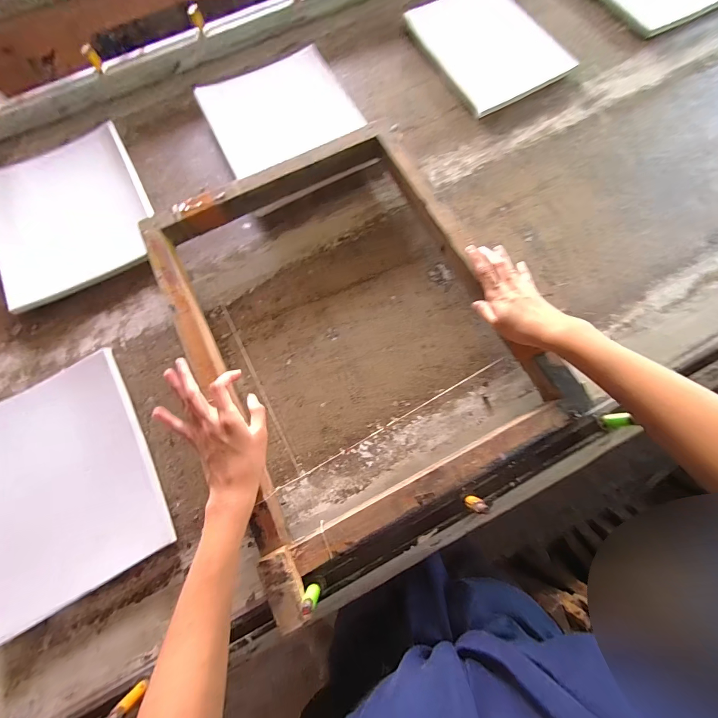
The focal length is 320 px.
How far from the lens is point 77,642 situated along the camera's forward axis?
35.7 centimetres

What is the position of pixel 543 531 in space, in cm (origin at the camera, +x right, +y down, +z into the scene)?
(65.4, 61.1, 113.0)

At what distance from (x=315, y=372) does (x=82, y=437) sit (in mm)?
309

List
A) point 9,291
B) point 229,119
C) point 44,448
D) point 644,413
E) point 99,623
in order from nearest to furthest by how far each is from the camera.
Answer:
1. point 644,413
2. point 99,623
3. point 44,448
4. point 9,291
5. point 229,119

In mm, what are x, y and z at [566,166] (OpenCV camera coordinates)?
(337, -312, 518)

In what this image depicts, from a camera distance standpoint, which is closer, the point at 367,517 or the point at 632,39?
the point at 367,517

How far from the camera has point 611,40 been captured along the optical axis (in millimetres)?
586

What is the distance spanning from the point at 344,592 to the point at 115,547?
27.2 cm

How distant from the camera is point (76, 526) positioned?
376 millimetres

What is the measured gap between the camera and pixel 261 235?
0.51m

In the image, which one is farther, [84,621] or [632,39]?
[632,39]

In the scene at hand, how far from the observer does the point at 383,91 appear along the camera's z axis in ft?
1.86

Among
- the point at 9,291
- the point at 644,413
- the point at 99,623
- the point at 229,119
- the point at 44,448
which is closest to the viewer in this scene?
the point at 644,413

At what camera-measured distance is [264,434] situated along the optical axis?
0.35m

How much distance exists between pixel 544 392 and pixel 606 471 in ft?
3.65

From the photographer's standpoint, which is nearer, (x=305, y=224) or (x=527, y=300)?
(x=527, y=300)

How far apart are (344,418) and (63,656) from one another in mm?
402

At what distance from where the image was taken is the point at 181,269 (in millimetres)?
451

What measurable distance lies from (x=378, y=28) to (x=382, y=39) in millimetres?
32

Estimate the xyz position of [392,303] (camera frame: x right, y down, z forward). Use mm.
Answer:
(49, -80, 460)

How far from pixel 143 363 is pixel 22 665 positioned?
35.5cm

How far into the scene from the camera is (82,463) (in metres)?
0.40

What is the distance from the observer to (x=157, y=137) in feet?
1.83
